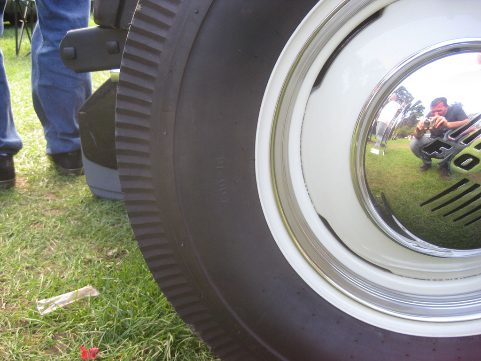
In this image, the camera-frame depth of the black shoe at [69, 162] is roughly 337 cm.
